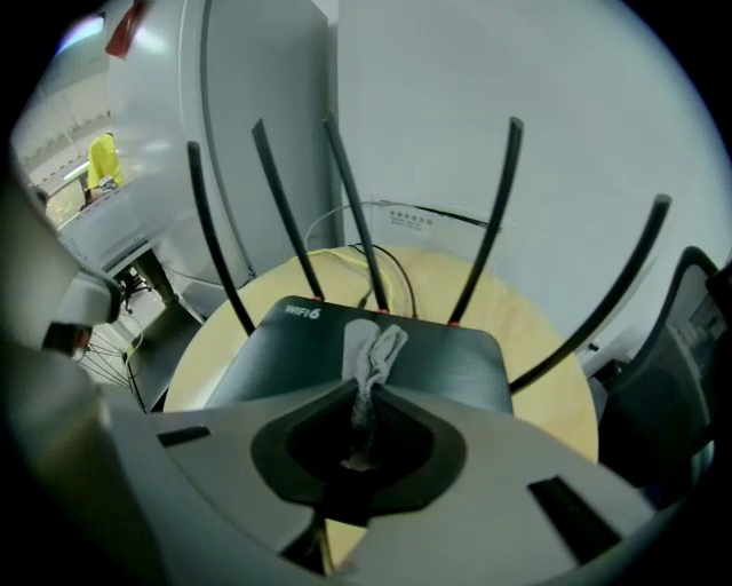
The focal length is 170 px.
In terms of distance from the camera, does the spot at [340, 284] exceed the pale grey cloth located at [372, 348]? (Y/N) Y
dist the pale grey cloth located at [372, 348] to the spot at [318, 215]? Report lengths in meters. Around 0.624 m
depth of the spot at [447, 159] relative to the spot at [511, 367], how much more
Report lengths in meters. Around 0.119 m
Say whether the spot at [318, 215] sits closer to the lens than the spot at [291, 172] does. (Y/N) N
What's the 3D distance the spot at [511, 367] to the spot at [291, 172]? Report lengths in meters. Around 0.616 m
What depth does the camera see the spot at [419, 264] at? Report lengths in meters. Around 0.339 m
